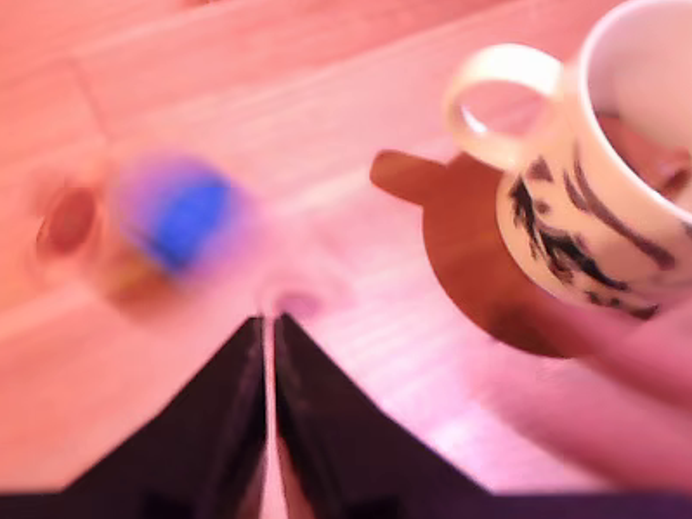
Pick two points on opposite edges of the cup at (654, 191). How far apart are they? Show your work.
Physical span ~ 8.7 cm
Endpoints: (598, 23), (689, 294)
Span in the image = sqrt((689 - 598)**2 + (294 - 23)**2) = 286 px
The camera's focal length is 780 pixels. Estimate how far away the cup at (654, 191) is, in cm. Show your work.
Depth = focal length * physical span / span in the image = 780 * 8.7 / 286 = 23.7 cm
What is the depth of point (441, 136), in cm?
30.6
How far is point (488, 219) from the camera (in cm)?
29.1
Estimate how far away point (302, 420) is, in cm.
9.2
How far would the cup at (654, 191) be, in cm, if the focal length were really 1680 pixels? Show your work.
Depth = focal length * physical span / span in the image = 1680 * 8.7 / 286 = 51.1 cm
